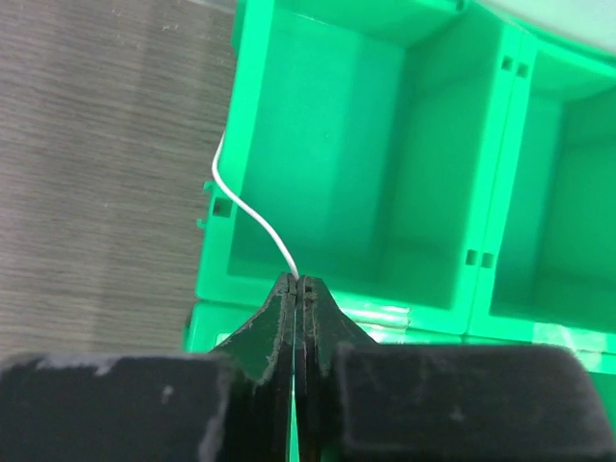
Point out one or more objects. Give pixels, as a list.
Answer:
- thin white cable (249, 211)

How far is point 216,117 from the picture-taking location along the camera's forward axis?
0.227 m

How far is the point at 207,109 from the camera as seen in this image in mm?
225

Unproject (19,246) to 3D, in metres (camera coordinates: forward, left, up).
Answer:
(0.205, 0.143, -0.008)

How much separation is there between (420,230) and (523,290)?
12.0 centimetres

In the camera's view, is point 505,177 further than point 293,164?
No

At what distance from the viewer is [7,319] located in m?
0.206

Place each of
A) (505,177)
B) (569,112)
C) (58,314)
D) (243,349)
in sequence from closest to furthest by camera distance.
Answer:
(243,349) < (505,177) < (58,314) < (569,112)

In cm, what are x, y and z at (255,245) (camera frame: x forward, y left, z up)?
(23.2, 2.9, -0.8)

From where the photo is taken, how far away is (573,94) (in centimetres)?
27.0

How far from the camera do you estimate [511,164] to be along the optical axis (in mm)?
187

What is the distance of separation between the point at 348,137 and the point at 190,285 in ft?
0.407

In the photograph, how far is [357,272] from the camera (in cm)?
25.2

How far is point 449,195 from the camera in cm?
19.8

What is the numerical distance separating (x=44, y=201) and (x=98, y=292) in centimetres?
5.3

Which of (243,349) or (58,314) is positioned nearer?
(243,349)

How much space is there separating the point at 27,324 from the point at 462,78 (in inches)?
9.86

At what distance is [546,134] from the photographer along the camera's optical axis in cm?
28.3
